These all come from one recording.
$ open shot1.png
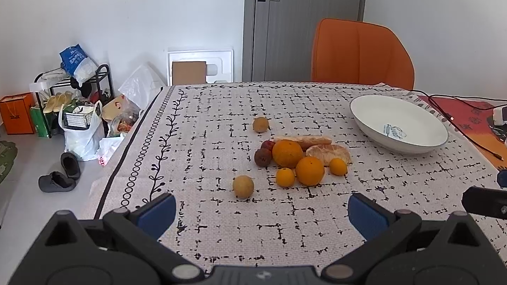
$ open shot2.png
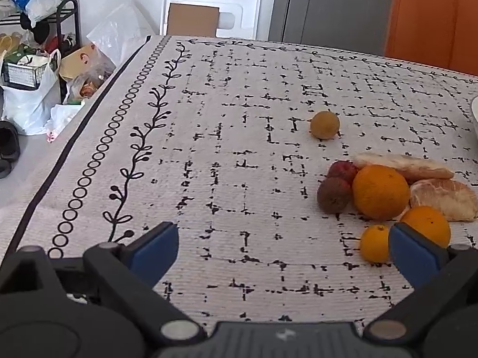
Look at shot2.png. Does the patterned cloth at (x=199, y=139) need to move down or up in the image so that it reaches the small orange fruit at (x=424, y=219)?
Down
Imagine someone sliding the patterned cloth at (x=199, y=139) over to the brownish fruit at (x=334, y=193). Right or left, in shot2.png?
Right
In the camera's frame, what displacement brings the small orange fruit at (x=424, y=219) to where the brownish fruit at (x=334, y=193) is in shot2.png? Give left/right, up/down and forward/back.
5.7 centimeters to the left, then 1.5 centimeters up, then 2.7 centimeters forward
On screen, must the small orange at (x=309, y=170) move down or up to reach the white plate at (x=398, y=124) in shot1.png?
Up
